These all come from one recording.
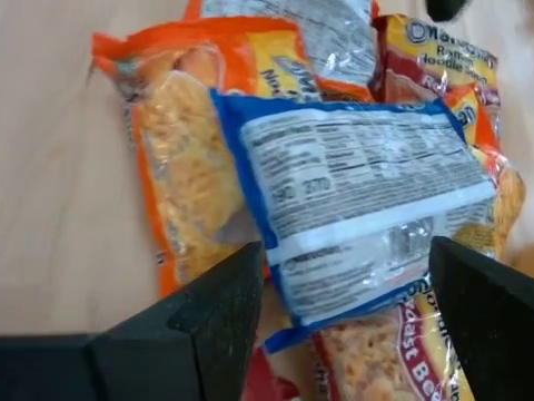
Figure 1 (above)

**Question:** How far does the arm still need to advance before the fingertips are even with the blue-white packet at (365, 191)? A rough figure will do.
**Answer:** 57 mm forward.

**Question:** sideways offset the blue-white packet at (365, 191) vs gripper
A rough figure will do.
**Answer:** Something like 14 mm to the right.

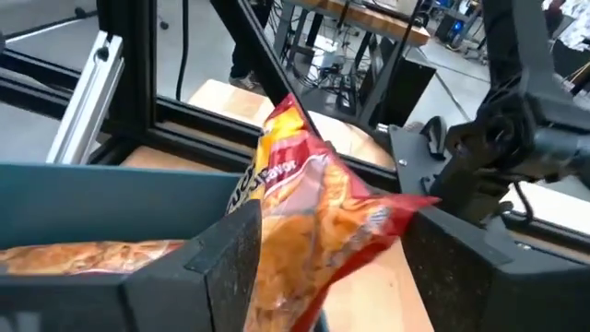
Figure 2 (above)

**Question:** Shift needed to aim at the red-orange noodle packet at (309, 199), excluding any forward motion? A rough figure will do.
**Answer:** Approximately 6 mm to the left and 10 mm up.

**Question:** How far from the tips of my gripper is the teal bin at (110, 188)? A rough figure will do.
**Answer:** That's about 142 mm.

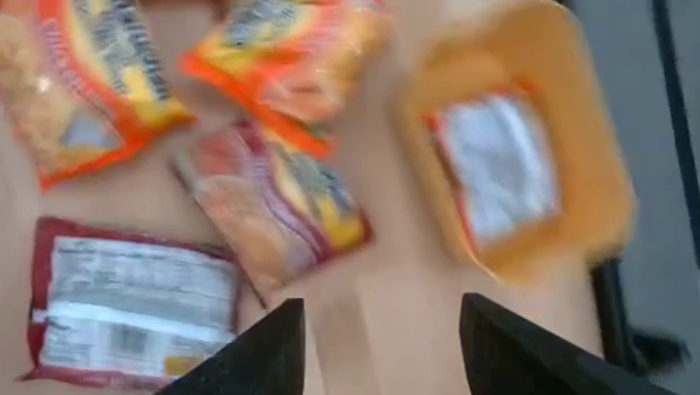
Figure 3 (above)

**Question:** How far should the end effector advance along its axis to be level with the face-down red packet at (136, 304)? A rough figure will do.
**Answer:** Approx. 186 mm.

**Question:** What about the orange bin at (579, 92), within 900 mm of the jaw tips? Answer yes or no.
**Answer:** yes

